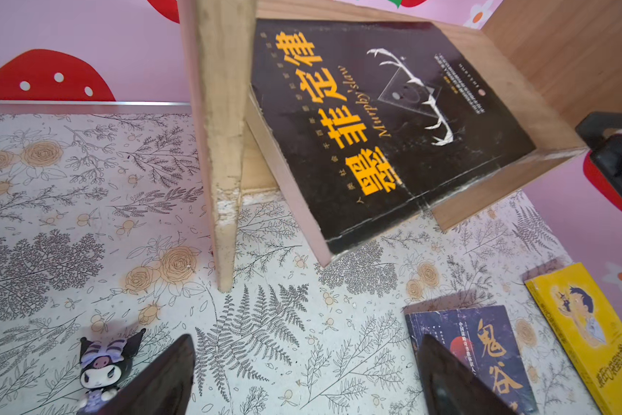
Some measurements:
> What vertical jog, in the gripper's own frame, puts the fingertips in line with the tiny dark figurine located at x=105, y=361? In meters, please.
Down: 0.123 m.
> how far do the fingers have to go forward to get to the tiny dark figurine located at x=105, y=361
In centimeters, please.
Roughly 7.8 cm.
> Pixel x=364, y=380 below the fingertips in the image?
Yes.
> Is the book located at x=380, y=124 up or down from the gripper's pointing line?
Up.
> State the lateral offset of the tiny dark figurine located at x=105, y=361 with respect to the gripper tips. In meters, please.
Left: 0.178 m.
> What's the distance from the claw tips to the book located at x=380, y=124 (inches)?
Roughly 4.8 in.
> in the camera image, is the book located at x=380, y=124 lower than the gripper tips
No.
